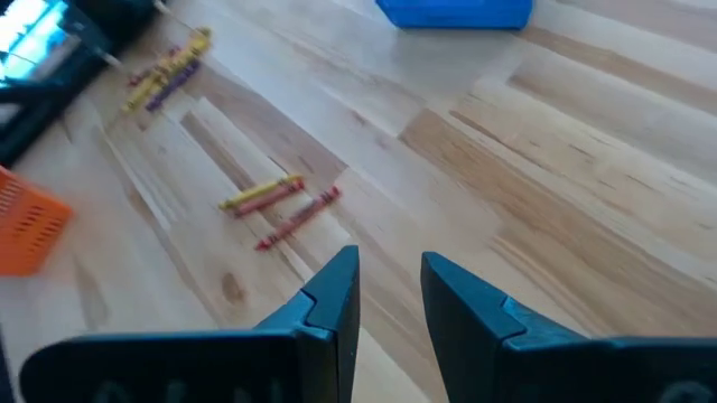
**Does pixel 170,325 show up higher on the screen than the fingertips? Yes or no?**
No.

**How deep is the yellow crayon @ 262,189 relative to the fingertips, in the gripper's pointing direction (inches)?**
9.2 inches.

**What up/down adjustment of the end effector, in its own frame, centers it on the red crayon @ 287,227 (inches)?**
Down 3.2 inches.

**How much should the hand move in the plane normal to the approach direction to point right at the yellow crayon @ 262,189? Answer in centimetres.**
Left 10.9 centimetres / down 5.6 centimetres.

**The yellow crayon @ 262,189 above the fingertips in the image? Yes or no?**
Yes.

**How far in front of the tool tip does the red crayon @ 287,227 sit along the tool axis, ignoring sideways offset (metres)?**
0.204 metres.

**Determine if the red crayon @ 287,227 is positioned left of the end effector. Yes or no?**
Yes.

